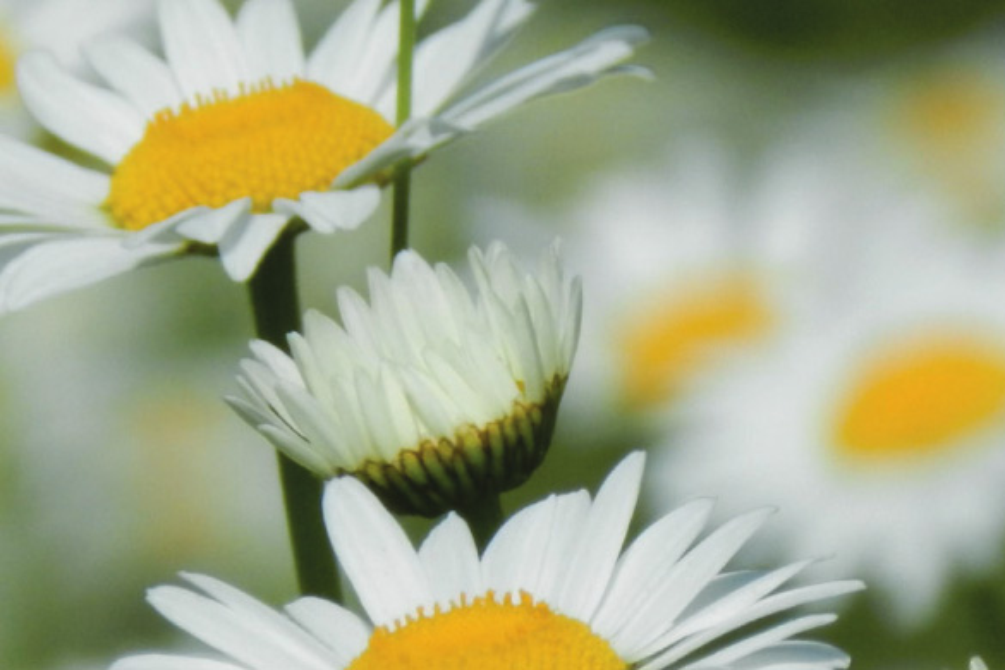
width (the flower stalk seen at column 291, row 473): 0.2 cm
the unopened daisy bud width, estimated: 1.8 cm
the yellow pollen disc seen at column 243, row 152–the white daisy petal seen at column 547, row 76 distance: 1.9 cm
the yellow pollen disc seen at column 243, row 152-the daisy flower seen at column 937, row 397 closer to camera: the yellow pollen disc
